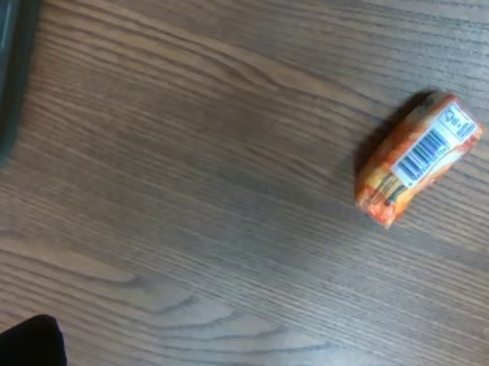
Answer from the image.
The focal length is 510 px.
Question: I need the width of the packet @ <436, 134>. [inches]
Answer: 1.3 in

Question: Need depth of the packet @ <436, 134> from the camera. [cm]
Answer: 25.0 cm

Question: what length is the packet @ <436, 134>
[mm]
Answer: 72 mm

